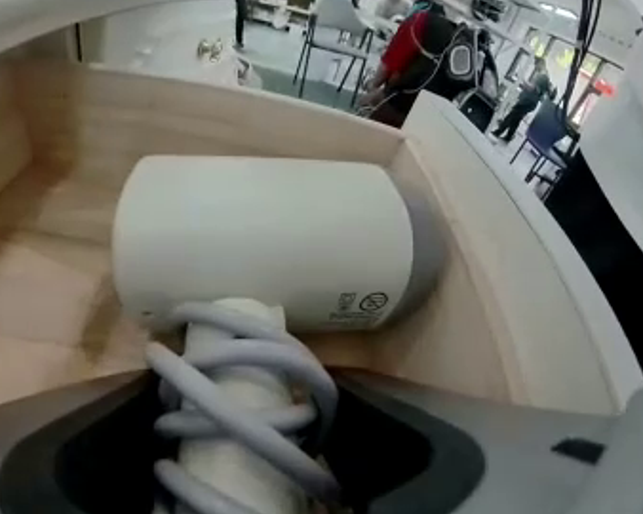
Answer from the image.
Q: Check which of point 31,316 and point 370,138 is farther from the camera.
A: Point 370,138.
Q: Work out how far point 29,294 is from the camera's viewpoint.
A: ~3.7 inches.
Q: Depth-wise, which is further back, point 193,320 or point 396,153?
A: Point 396,153.
